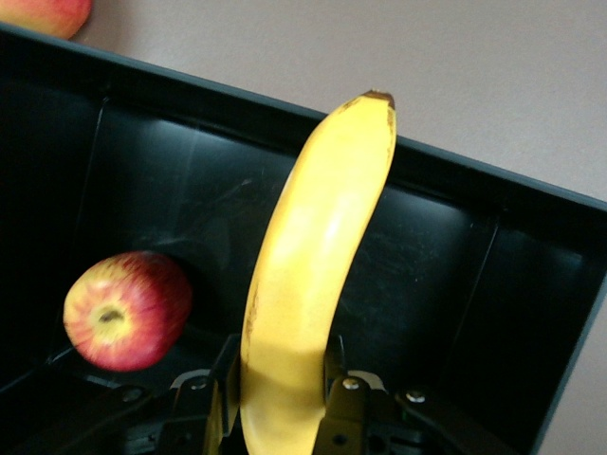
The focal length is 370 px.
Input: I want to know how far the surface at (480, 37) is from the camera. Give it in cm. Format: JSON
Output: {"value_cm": 24.7}
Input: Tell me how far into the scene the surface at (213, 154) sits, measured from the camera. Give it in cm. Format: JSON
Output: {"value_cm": 26.4}
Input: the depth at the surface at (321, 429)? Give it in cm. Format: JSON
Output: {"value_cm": 8.9}
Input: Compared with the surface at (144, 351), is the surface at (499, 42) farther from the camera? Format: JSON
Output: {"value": true}
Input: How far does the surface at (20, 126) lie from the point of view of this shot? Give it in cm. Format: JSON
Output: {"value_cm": 20.9}
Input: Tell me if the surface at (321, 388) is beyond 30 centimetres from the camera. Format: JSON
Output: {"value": false}
